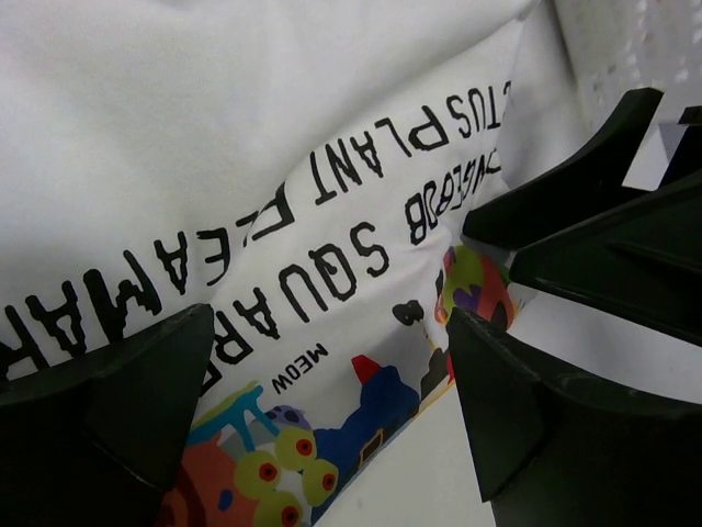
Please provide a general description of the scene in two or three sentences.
Crumpled white fabric printed with black capital letters and colourful cartoon figures fills much of the view. Dark gripper fingers extend into the view from the left and right. A white surface is visible at the lower right, and a pale object with a pattern of small holes or spots is at the upper right.
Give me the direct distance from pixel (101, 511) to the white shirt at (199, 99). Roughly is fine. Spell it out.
Eleven centimetres.
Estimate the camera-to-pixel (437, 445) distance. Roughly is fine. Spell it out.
Twenty-three centimetres.
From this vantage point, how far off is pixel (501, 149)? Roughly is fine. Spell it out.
Twenty-eight centimetres.
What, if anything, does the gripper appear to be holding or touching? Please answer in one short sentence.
The gripper's dark fingers appear to be touching the printed white fabric.
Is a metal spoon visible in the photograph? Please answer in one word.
No
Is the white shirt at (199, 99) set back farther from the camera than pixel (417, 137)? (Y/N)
N.
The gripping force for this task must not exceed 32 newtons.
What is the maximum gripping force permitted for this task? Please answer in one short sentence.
The maximum permitted gripping force is 32 newtons.
